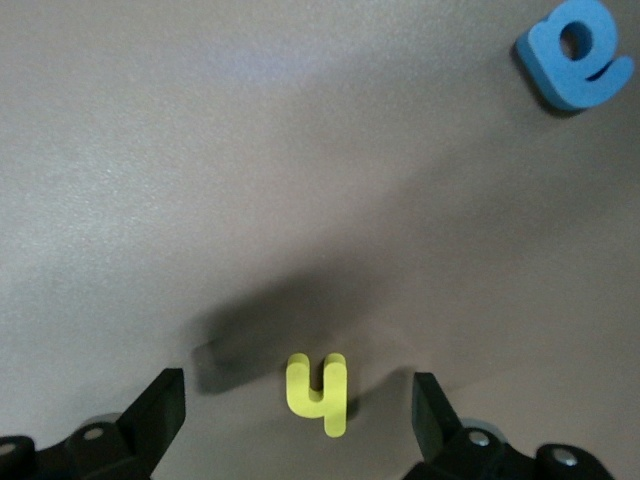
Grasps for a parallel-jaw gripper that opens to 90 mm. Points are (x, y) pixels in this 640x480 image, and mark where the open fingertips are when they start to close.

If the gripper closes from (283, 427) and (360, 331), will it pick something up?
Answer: Yes

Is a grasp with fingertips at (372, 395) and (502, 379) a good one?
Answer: No

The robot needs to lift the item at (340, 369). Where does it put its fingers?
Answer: [[260, 393], [371, 392]]

